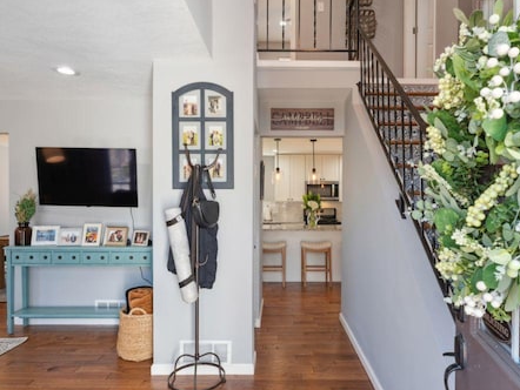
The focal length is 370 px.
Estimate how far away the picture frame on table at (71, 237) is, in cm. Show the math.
Edges: (58, 236), (81, 236)
Real size ~ 24.9 cm
Size in pixels = 81 - 58 = 23 px
Distance from the camera = focal length * real size / size in pixels = 370 * 24.9 / 23 = 400.6 cm
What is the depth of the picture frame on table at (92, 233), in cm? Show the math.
Edges: (92, 223), (92, 246)
Real size ~ 24.4 cm
Size in pixels = 246 - 223 = 23 px
Distance from the camera = focal length * real size / size in pixels = 370 * 24.4 / 23 = 392.5 cm
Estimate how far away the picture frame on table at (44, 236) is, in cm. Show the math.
Edges: (31, 235), (58, 235)
Real size ~ 28.3 cm
Size in pixels = 58 - 31 = 27 px
Distance from the camera = focal length * real size / size in pixels = 370 * 28.3 / 27 = 387.8 cm
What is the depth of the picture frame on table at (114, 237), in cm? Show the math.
Edges: (104, 236), (128, 236)
Real size ~ 25.8 cm
Size in pixels = 128 - 104 = 24 px
Distance from the camera = focal length * real size / size in pixels = 370 * 25.8 / 24 = 397.8 cm
